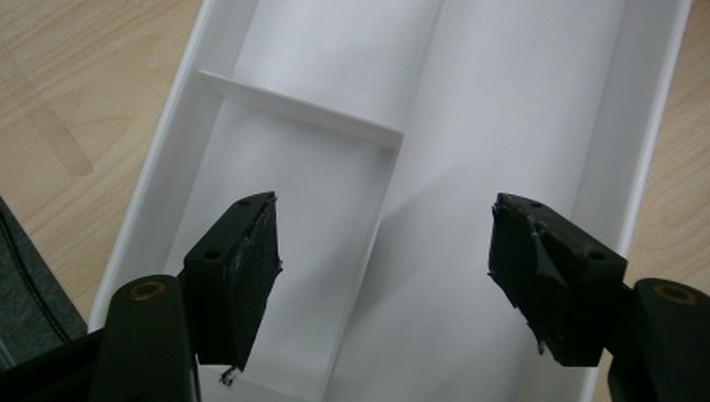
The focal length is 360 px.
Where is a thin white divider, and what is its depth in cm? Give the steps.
Position in the image: (302, 111)
Edges: (207, 81), (401, 141)
Size in the image = sqrt((401 - 207)^2 + (141 - 81)^2) = 203 px
True size: about 7.6 cm
Depth = focal length * true size / size in the image = 360 * 7.6 / 203 = 13.5 cm
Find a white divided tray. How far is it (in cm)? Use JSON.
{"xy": [463, 99], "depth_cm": 15.5}
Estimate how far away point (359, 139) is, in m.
0.152
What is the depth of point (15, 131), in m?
0.153
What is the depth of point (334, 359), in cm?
14.7
